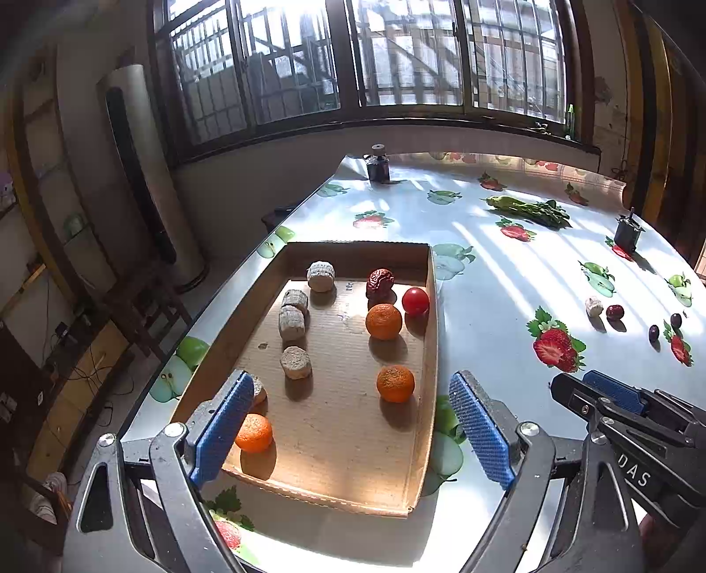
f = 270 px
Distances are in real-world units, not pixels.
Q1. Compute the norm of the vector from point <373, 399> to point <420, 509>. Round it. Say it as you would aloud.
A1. Ten centimetres.

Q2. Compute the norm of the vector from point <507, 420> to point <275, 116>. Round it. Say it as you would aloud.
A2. One hundred eighty-eight centimetres.

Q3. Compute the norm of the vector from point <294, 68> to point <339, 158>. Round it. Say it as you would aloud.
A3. Sixty-seven centimetres.

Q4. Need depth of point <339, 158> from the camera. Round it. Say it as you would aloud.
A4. One hundred thirty centimetres.

